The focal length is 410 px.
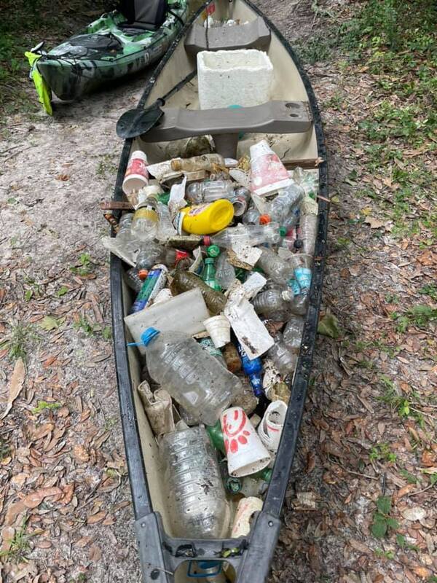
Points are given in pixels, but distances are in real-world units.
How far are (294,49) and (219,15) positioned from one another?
1.29 meters

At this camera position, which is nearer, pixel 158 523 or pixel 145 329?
pixel 158 523

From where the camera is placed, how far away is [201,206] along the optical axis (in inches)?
104

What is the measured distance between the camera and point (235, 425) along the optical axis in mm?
1954

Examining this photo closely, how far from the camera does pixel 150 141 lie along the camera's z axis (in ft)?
11.5

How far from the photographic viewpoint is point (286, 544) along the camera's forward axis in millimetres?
2137

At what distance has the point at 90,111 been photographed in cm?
572

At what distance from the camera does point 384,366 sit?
283cm

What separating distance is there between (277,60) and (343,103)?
112cm

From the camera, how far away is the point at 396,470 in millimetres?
2371

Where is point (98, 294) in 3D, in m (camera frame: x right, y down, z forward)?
(-1.00, 0.03, 3.39)

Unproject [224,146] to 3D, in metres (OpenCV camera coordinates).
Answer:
(0.06, -1.29, 3.64)

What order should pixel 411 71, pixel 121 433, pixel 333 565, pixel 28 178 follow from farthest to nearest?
1. pixel 411 71
2. pixel 28 178
3. pixel 121 433
4. pixel 333 565

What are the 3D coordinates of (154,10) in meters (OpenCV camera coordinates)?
(-0.97, -4.26, 6.18)

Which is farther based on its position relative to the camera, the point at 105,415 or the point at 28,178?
the point at 28,178

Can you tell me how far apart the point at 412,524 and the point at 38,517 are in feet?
6.73

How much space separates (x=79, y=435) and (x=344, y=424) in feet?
5.56

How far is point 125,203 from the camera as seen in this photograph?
289 centimetres

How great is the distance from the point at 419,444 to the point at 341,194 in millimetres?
2559

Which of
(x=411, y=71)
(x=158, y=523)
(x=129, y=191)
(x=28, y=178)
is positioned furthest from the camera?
(x=411, y=71)

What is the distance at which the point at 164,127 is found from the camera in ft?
11.3

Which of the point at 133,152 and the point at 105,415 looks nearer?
the point at 105,415

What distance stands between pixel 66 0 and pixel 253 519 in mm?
9548
